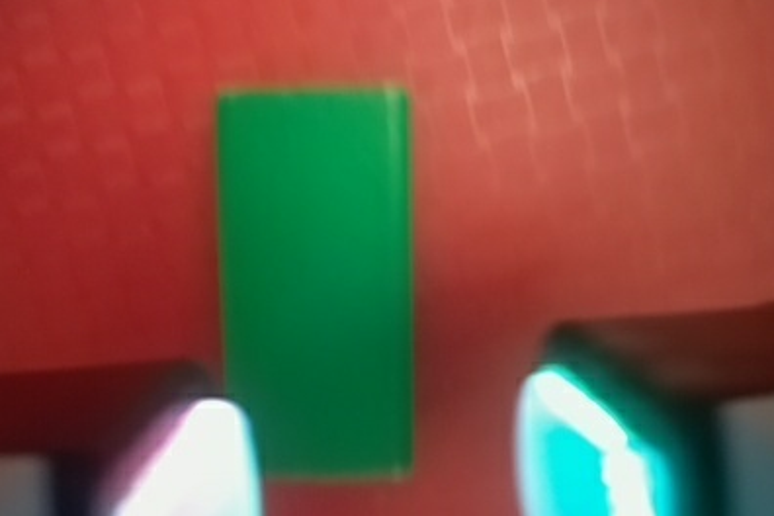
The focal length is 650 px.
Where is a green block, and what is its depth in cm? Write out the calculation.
Position in the image: (315, 274)
Endpoints: (313, 88), (320, 478)
Size in the image = √((320 - 313)² + (478 - 88)²) = 390 px
Actual size ≈ 6.4 cm
Distance from the camera = focal length · actual size / size in the image = 650 · 6.4 / 390 = 10.7 cm
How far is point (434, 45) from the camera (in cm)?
11.2
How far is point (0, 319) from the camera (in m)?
0.114
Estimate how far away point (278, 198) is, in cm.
10.4
